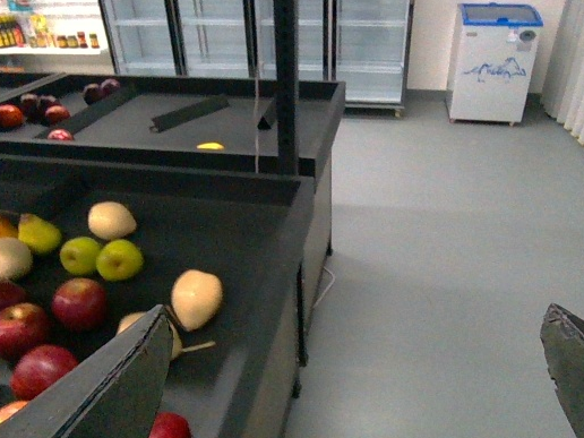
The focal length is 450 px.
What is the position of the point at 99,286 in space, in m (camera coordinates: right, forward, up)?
(-0.318, 0.754, -0.112)

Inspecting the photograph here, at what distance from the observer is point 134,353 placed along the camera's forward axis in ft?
0.28

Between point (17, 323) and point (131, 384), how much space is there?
717 millimetres

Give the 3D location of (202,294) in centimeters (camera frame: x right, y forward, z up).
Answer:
(-14.0, 71.2, -11.9)

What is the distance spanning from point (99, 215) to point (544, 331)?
0.91 meters

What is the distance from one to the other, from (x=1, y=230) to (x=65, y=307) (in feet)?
0.90

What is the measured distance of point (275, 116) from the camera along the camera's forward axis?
1.34m

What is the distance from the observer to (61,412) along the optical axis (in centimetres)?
7.0

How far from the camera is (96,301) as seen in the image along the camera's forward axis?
731 mm

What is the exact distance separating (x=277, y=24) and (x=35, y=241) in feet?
2.09

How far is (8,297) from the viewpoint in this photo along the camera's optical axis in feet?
2.42

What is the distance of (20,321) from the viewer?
0.68 metres

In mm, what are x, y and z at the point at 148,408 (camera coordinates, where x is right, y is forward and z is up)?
(-28, 90, -38)

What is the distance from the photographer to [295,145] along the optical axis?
3.413ft

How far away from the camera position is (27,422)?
0.225 ft

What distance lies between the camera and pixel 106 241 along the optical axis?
0.92 metres

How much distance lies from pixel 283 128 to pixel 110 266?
47.0cm
